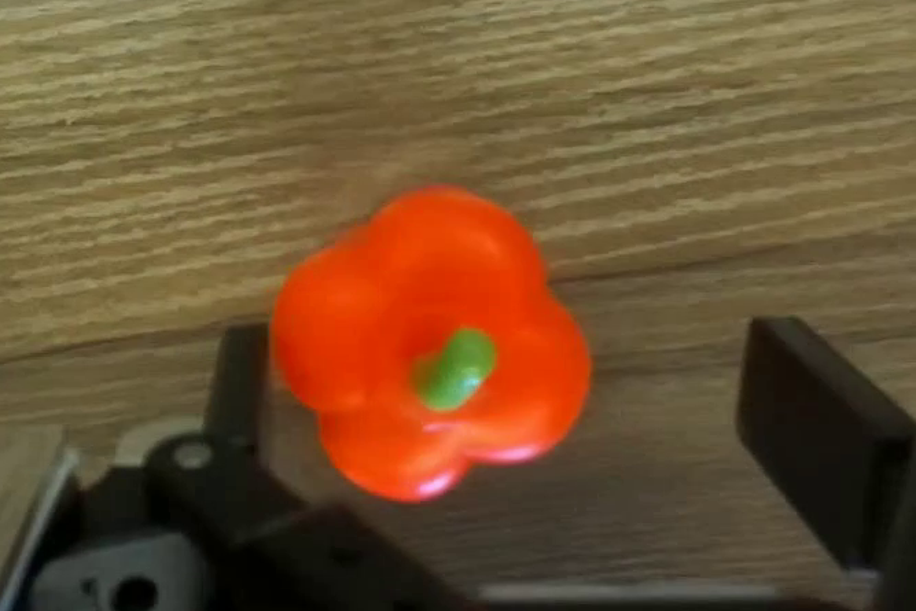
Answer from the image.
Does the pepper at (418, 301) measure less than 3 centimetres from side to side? No
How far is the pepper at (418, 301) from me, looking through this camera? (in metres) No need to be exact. 0.17 metres
